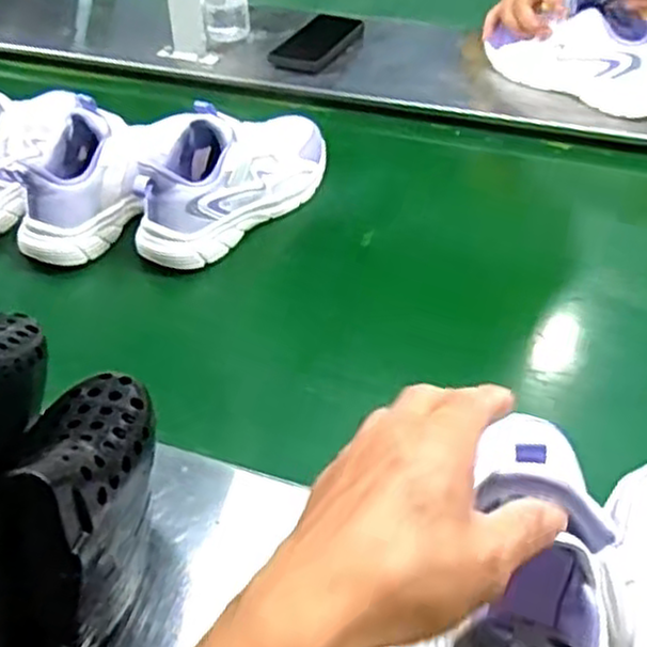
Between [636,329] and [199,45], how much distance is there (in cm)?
68.2

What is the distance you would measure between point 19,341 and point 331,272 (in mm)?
386

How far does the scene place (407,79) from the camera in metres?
1.009

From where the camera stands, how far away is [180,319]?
0.753 m

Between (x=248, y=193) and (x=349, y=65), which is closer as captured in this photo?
(x=248, y=193)

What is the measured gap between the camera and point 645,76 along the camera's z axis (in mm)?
884

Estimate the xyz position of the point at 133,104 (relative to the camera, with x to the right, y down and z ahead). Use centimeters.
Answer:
(-25.0, -28.9, 101.7)

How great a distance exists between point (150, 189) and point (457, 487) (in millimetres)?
497

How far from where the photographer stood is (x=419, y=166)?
0.855 m

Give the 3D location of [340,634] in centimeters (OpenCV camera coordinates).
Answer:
(0.5, 10.3, 26.7)

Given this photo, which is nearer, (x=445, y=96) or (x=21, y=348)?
(x=21, y=348)

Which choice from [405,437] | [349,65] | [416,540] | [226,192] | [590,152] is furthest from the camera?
[349,65]

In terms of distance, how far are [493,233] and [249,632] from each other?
639mm

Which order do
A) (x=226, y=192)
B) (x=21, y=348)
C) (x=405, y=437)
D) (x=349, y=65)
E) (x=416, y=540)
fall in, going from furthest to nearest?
(x=349, y=65)
(x=226, y=192)
(x=21, y=348)
(x=405, y=437)
(x=416, y=540)

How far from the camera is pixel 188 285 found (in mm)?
778

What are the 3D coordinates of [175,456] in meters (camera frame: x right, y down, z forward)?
(-0.107, 0.096, 0.576)

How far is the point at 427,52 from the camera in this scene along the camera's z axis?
1.004 metres

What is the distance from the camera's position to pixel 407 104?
0.973m

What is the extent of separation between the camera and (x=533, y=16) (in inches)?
36.87

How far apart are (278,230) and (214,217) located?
0.283 ft

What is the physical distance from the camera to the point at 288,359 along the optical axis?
73.7cm

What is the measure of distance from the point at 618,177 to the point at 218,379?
1.672 feet

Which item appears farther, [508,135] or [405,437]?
[508,135]
